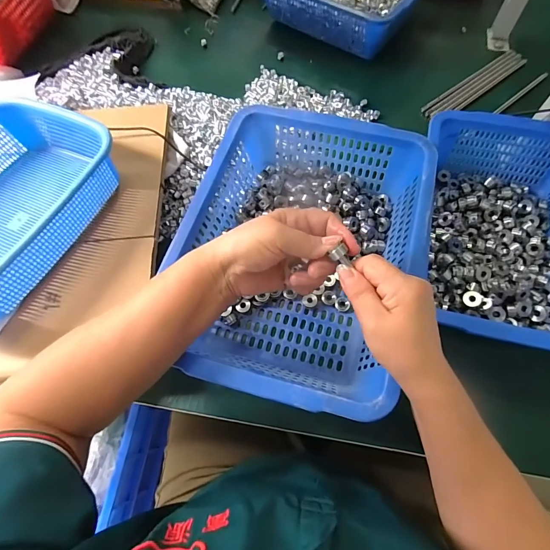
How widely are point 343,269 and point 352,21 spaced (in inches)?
21.06

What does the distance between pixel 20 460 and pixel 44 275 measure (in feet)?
0.841

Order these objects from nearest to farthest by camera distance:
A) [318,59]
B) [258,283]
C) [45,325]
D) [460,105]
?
[258,283], [45,325], [460,105], [318,59]

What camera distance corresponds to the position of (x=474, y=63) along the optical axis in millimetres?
607

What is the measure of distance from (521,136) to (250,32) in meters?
0.565

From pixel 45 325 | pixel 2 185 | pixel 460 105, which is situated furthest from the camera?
pixel 460 105

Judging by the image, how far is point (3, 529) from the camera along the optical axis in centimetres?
19.3

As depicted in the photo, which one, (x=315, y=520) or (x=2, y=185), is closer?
(x=315, y=520)

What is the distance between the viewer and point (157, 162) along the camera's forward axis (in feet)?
1.651

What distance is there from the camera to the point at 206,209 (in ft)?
1.368

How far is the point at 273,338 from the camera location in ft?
1.450

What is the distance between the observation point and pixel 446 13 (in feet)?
2.279

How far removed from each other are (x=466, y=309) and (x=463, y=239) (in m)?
0.092

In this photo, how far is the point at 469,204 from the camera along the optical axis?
433 millimetres

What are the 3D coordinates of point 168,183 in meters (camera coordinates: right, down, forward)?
(-0.165, -0.144, 0.533)

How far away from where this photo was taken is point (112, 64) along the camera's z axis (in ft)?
2.108

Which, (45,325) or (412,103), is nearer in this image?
(45,325)

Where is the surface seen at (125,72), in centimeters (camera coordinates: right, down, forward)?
(-28.2, -38.5, 64.9)

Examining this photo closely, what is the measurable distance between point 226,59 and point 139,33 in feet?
0.639

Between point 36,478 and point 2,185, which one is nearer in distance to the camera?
point 36,478

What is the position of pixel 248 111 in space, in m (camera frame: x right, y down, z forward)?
(-0.034, -0.222, 0.451)

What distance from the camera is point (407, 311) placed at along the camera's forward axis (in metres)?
0.253

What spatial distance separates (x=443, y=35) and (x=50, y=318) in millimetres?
850
